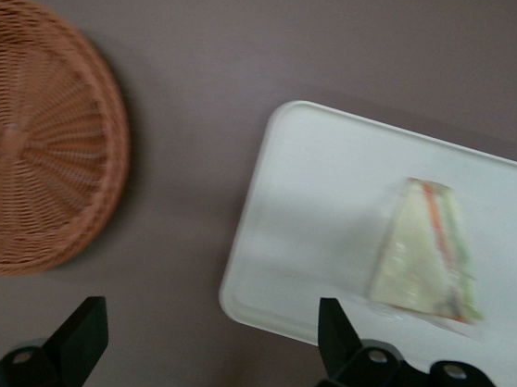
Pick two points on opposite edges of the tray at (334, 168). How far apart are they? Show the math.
Actual size ≈ 23.8 cm
Opposite edges: (378, 339), (436, 139)
Size in the image = √((436 - 378)² + (339 - 139)²) = 208 px
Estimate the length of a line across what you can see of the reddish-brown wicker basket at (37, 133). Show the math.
Actual size ≈ 27.2 cm
Opposite edges: (36, 4), (36, 271)
Size in the image = 271 - 4 = 267 px
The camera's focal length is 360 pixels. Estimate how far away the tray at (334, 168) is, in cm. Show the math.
Distance = focal length · actual size / size in the image = 360 · 23.8 / 208 = 41.2 cm
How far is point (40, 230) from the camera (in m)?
0.421
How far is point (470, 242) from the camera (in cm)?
39.7
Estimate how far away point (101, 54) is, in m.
0.401
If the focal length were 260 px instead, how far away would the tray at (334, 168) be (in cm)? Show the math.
Distance = focal length · actual size / size in the image = 260 · 23.8 / 208 = 29.8 cm
